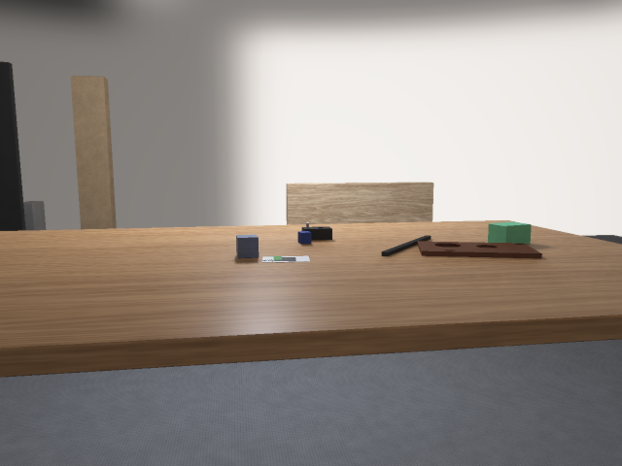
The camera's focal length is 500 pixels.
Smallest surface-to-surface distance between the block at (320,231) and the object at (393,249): 18 centimeters
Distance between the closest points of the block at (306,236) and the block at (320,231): 2 centimeters
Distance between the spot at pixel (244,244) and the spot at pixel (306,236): 20 centimeters
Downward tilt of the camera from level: 8 degrees
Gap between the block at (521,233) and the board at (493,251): 1 centimeter
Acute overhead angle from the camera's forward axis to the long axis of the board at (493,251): 82 degrees
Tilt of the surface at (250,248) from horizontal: 90 degrees
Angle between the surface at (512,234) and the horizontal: 90 degrees
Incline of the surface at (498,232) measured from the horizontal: 90 degrees
